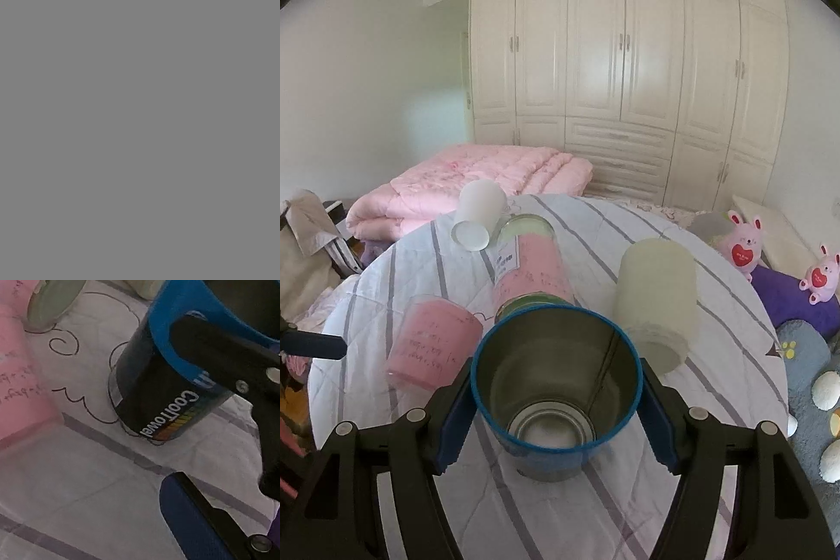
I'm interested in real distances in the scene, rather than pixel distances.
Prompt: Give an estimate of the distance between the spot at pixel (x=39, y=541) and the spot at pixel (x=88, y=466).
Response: 5.1 centimeters

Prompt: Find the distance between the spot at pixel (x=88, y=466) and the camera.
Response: 18.1 centimeters

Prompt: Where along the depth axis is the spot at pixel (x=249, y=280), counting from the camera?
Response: 15.4 centimeters

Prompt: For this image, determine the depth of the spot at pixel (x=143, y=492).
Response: 18.8 centimeters

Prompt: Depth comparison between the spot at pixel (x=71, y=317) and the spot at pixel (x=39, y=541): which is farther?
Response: the spot at pixel (x=71, y=317)

